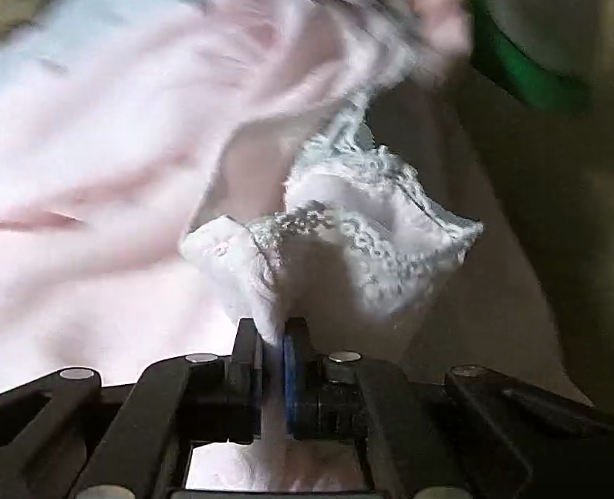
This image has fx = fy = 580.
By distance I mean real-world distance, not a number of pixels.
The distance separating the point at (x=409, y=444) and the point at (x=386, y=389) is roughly 0.7 inches.
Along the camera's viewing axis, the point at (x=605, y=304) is 23.6 inches out.
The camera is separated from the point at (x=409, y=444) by 2.9 inches.
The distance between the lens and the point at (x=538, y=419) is 3.2 inches.
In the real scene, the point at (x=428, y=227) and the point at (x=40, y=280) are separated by 9.9 inches, point to point.
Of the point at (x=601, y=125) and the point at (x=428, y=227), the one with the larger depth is the point at (x=601, y=125).
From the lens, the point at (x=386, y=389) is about 3.7 inches away.
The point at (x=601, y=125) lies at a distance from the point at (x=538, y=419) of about 27.8 inches.
